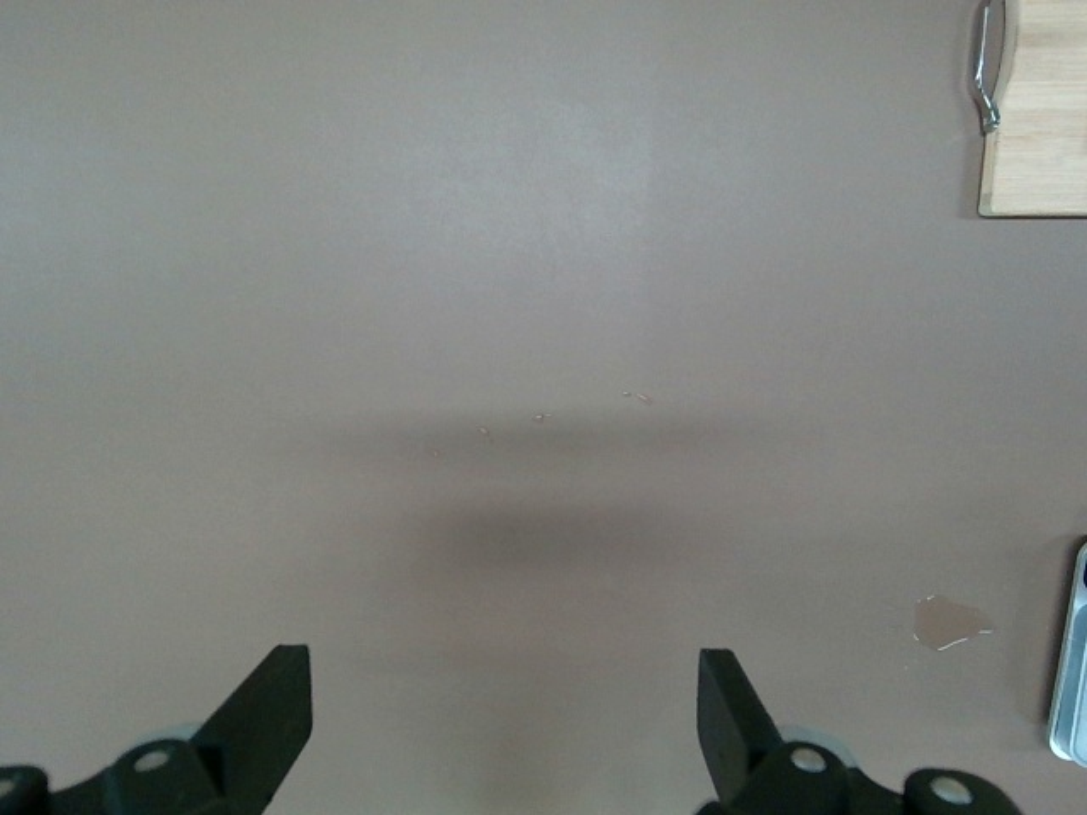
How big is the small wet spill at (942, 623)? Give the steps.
Physical span ≈ 6.7 cm
Edges: (914, 623), (992, 623)
Span in pixels = 992 − 914 = 78 px
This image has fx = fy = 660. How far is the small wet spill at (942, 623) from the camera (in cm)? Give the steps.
Depth = focal length × physical span / span in pixels = 660 × 6.7 / 78 = 56.7 cm
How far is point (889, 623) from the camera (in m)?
0.565
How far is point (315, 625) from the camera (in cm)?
57.4
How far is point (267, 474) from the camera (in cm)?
54.8
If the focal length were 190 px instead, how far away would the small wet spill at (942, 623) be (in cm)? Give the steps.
Depth = focal length × physical span / span in pixels = 190 × 6.7 / 78 = 16.3 cm
